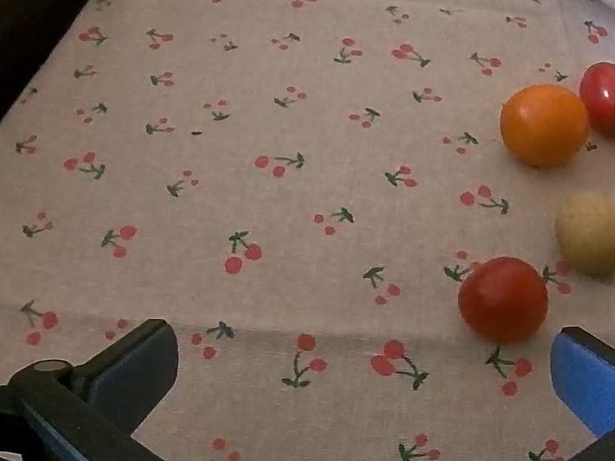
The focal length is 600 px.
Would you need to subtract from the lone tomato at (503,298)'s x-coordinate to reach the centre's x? yes
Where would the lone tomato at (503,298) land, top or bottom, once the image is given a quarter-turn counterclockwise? top
